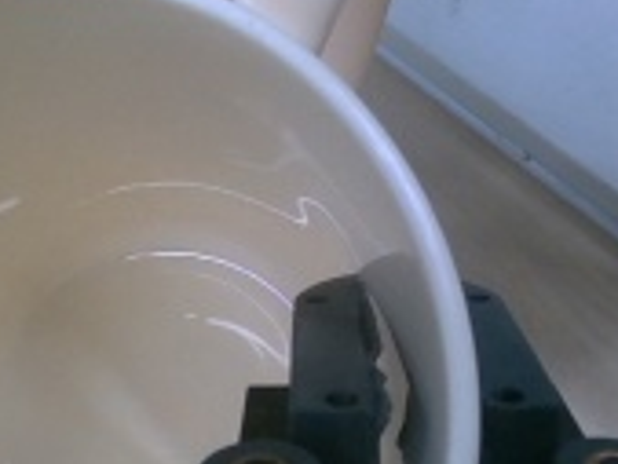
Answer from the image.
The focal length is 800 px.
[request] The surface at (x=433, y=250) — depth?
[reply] 8.5 cm or so.
